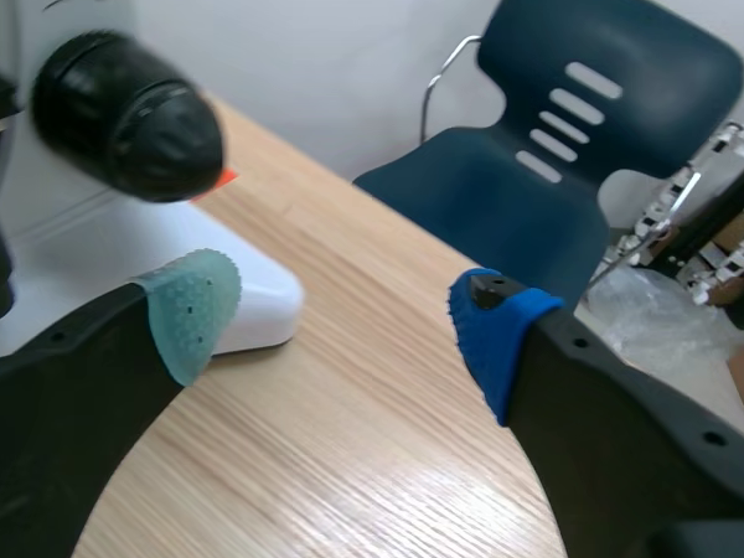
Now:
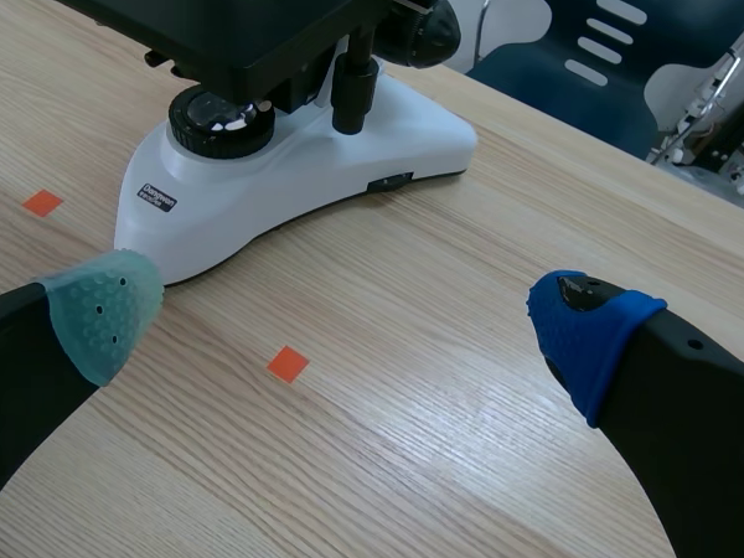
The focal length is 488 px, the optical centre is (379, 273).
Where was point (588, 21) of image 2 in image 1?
[541, 114]
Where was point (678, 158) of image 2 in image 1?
[635, 260]
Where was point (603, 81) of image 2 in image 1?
[556, 177]
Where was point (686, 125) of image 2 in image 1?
[643, 228]
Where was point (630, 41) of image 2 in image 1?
[586, 140]
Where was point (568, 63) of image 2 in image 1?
[520, 155]
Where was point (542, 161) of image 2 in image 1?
[423, 322]
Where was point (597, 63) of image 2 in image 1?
[550, 158]
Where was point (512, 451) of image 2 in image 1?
out of view
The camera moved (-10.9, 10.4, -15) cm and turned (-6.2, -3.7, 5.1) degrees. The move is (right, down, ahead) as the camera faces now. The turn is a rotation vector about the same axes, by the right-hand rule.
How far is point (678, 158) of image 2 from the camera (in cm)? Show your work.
In image 1: (635, 260)
Lens distortion: small
Without the rotation = (635, 260) rotated by (6.2, 3.7, -5.1) degrees = (675, 180)
Shift in y = 180 - 158 = 22 px
Pixels from centre = 180 - 273 = -93 px
Depth = (focal length * move down - pixels from centre * move ahead) / shift = (488 * 10.4 - (-93) * (-15)) / 22 = (5075.2 - 1395) / 22 = 3680.2 / 22 = 167.3 cm
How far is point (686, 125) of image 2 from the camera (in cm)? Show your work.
In image 1: (643, 228)
Lens distortion: small
Without the rotation = (643, 228) rotated by (6.2, 3.7, -5.1) degrees = (683, 145)
Shift in y = 145 - 125 = 20 px
Pixels from centre = 145 - 273 = -128 px
Depth = (focal length * move down - pixels from centre * move ahead) / shift = (488 * 10.4 - (-128) * (-15)) / 20 = (5075.2 - 1920) / 20 = 3155.2 / 20 = 157.8 cm
